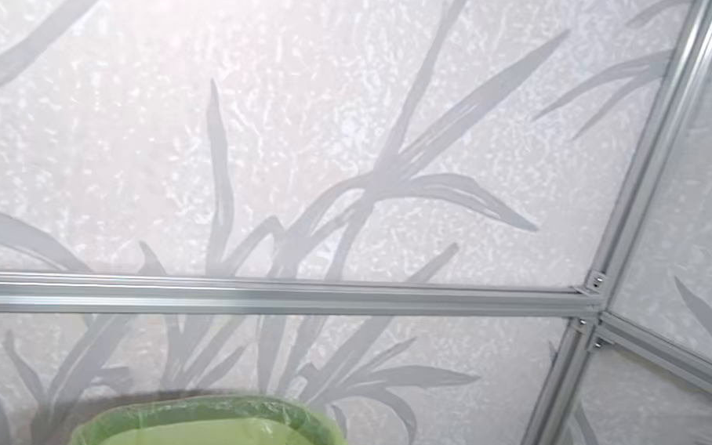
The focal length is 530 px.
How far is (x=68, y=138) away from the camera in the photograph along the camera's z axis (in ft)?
1.461

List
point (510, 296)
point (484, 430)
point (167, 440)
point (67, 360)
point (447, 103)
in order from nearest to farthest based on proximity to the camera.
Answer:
1. point (167, 440)
2. point (67, 360)
3. point (447, 103)
4. point (510, 296)
5. point (484, 430)

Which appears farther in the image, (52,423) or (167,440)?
(52,423)

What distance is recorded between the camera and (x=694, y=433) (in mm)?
827

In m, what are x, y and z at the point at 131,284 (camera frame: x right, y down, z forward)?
(-0.227, 0.060, 0.498)

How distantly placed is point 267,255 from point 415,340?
27.7 centimetres

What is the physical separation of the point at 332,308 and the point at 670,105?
0.535 meters

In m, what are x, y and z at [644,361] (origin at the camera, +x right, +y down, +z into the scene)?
(0.380, 0.183, 0.878)

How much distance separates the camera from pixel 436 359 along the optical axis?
81.8 centimetres

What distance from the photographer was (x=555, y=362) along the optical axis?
37.26 inches

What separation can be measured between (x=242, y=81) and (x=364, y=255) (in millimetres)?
263

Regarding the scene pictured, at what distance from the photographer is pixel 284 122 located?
568mm

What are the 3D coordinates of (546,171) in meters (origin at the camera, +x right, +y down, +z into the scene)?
(0.238, -0.062, 0.804)

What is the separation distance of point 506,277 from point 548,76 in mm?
258

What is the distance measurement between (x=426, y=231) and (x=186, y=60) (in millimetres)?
376

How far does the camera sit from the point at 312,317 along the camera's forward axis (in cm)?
67.2

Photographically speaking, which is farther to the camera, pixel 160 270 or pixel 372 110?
pixel 372 110

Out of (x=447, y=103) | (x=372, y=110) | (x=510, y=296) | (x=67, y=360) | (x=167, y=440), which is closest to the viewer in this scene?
(x=167, y=440)

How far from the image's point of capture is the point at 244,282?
1.931ft

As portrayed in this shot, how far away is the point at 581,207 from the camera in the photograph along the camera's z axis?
862mm

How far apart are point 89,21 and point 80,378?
349 millimetres

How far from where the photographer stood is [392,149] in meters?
0.657

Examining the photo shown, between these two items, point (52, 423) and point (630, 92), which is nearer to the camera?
point (52, 423)
